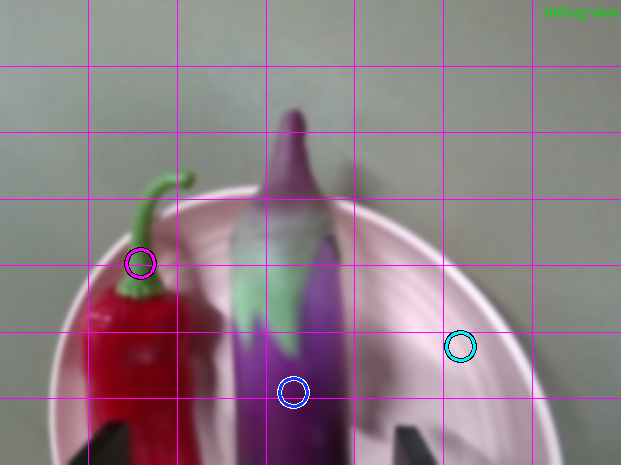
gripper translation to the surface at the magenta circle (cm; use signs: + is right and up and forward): [-4.5, 6.9, 0.8]
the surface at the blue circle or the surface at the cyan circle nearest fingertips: surface at the blue circle
